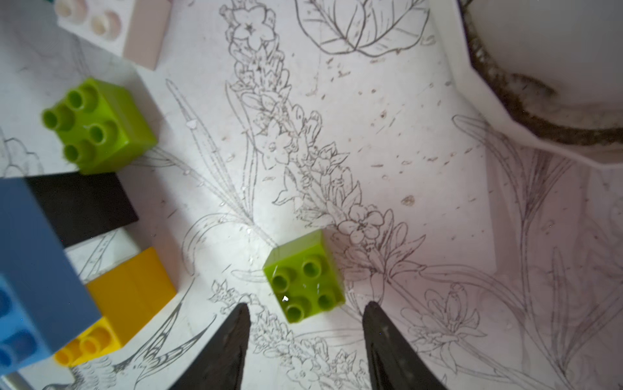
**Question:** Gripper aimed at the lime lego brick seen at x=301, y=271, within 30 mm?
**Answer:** Yep.

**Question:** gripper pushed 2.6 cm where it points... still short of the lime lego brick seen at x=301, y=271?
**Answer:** Nope.

